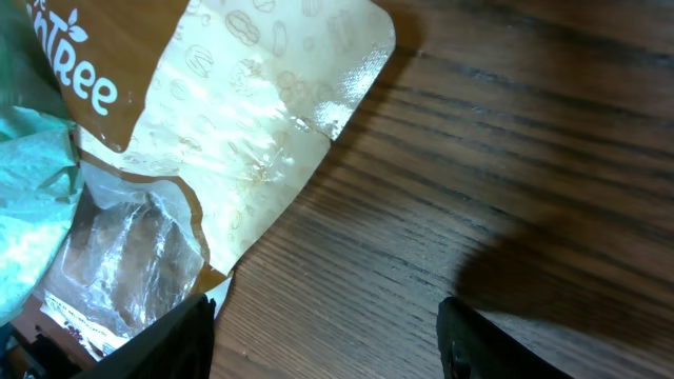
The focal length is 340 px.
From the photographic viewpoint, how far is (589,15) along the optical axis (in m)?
0.07

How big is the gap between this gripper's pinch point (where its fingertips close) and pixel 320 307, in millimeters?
39

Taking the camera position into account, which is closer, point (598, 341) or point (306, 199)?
point (598, 341)

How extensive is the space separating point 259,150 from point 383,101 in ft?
0.12

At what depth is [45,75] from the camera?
9.5 centimetres

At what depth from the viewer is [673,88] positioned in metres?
0.06

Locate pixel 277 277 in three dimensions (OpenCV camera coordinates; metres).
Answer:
(-0.023, 0.036, 0.138)

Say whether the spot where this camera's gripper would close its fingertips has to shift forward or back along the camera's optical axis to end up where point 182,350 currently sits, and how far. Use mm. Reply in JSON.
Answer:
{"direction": "back", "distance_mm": 19}

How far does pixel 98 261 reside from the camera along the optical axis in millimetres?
131

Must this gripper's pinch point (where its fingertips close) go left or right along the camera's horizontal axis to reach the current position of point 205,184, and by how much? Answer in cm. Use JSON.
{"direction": "left", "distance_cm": 3.7}

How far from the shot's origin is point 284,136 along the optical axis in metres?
0.08

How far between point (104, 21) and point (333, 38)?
0.06 meters

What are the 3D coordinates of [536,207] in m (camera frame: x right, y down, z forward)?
(0.049, 0.005, 0.081)

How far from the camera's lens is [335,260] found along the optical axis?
0.391 ft

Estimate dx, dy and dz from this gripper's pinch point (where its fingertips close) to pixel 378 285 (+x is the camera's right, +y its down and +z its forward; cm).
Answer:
(1.5, -0.2, 1.9)

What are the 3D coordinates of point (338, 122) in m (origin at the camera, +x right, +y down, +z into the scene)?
(0.001, -0.014, 0.075)

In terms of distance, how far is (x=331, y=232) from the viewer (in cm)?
11.6

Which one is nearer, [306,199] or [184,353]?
[184,353]

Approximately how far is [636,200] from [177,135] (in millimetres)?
108

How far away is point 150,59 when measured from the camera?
0.267 ft

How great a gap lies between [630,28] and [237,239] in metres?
0.11

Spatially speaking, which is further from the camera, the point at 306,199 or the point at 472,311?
the point at 306,199

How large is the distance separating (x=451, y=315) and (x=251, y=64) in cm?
7.6

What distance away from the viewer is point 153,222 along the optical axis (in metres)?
0.12

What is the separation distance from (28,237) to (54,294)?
3.7cm
